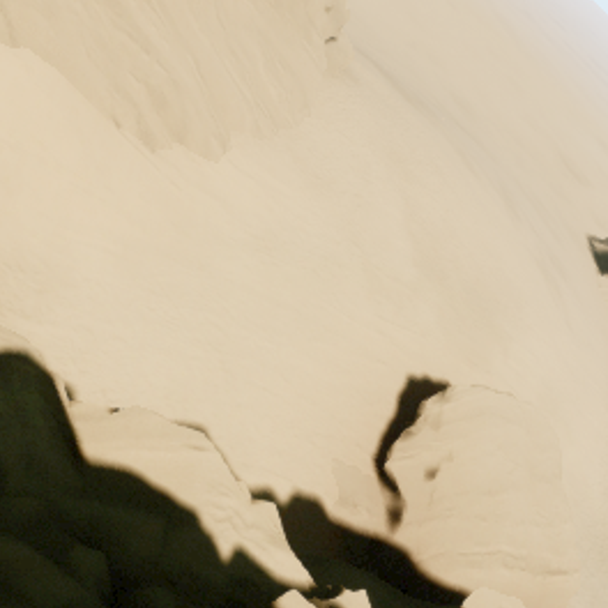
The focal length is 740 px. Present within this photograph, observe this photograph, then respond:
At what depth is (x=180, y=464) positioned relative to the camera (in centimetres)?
953

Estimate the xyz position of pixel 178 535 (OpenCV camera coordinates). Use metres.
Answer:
(-1.56, 2.84, 8.83)

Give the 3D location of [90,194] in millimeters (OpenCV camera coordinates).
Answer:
(-7734, -3949, 25716)

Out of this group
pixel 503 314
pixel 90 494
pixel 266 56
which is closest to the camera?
pixel 90 494

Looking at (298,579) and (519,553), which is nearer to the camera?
(298,579)

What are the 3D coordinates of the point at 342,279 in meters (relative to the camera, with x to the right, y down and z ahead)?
(1.47, -1.07, 34.24)

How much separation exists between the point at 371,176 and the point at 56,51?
20202 millimetres

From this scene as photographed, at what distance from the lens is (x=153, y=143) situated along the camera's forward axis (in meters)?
28.2

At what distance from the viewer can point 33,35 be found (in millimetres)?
23441

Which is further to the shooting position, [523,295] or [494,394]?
[523,295]

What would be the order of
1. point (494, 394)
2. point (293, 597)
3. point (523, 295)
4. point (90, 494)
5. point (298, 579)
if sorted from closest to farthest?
point (293, 597), point (90, 494), point (298, 579), point (494, 394), point (523, 295)

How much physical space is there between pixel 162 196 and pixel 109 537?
844 inches

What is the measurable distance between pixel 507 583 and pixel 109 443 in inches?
926

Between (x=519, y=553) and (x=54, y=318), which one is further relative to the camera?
(x=519, y=553)

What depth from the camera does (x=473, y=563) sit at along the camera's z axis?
93.2 ft

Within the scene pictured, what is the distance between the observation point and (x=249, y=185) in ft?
106

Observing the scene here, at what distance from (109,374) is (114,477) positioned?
50.9 feet

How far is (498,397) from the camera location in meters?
32.0

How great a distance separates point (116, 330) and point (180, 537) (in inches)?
669

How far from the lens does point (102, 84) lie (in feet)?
83.9

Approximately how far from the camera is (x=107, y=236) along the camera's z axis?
1025 inches

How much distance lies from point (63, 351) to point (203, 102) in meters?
12.6

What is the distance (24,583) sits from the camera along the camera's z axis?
22.3 feet
